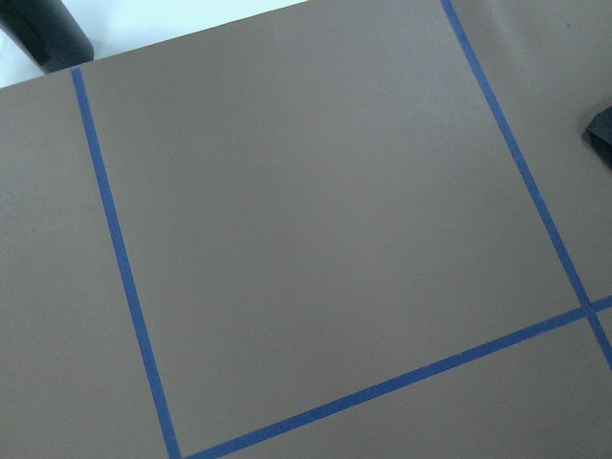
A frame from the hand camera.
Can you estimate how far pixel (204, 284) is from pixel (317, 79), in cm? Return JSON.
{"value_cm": 24.1}
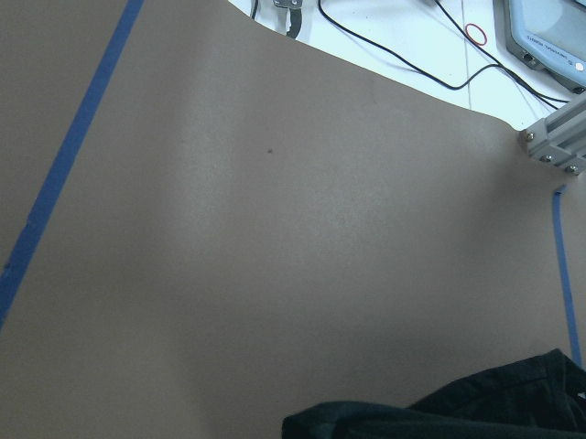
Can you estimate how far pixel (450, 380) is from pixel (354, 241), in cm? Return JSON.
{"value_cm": 11.4}
